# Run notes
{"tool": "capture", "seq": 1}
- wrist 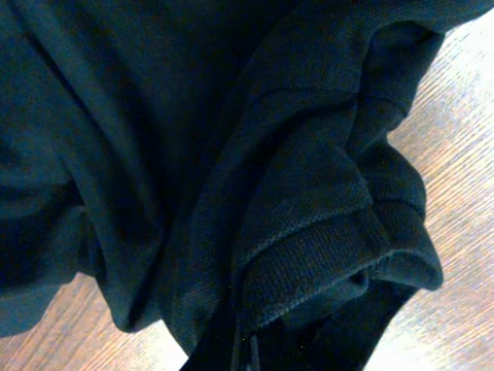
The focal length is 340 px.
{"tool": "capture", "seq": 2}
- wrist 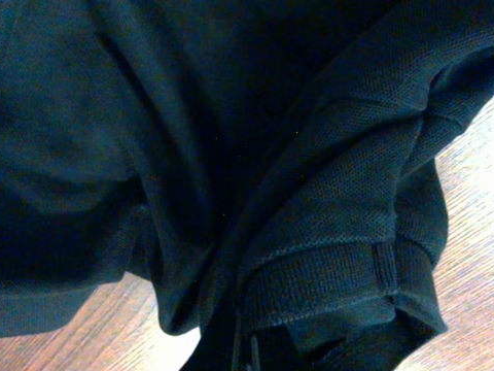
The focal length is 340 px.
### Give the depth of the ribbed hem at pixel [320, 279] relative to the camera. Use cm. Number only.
8.3

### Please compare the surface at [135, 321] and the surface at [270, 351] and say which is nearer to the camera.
surface at [270, 351]

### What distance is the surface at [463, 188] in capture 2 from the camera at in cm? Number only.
15.5

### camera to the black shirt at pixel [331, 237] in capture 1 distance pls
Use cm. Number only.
8.7

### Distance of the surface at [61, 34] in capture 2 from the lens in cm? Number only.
13.2

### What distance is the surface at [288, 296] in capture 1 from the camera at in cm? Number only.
7.9

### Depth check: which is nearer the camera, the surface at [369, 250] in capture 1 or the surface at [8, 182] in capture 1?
surface at [369, 250] in capture 1

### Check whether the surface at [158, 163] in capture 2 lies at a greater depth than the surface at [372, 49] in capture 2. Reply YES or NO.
YES

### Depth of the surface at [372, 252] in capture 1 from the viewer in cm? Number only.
8.7

